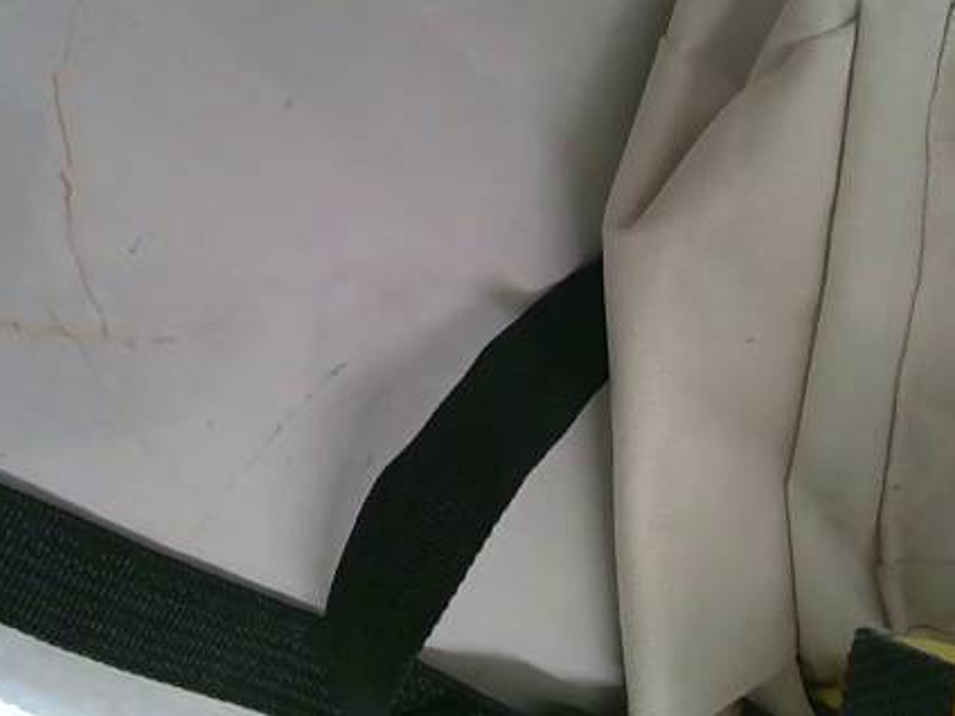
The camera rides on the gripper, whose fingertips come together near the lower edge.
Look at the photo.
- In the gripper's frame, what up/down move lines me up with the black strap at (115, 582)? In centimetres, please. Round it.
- In the gripper frame, the vertical correction needed to align with the black strap at (115, 582) is 4 cm down.
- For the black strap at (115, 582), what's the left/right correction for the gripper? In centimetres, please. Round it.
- Roughly 6 cm left for the black strap at (115, 582).
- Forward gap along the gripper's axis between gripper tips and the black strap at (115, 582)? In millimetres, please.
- Around 69 mm forward.
